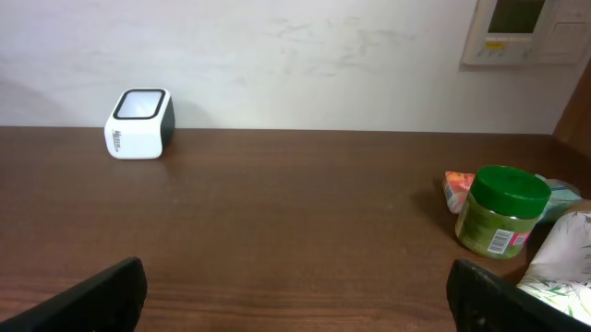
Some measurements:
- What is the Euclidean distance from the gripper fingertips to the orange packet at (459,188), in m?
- roughly 0.383 m
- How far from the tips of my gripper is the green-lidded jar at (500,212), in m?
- roughly 0.287 m
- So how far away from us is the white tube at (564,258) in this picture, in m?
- roughly 0.303 m
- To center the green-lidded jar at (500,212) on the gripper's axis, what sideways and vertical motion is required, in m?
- right: 0.204 m / down: 0.094 m
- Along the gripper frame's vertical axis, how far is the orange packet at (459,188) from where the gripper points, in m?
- down: 0.125 m
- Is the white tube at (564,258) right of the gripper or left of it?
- right
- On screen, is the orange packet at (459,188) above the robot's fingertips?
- yes
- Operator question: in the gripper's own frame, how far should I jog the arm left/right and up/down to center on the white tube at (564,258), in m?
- right: 0.276 m / down: 0.142 m
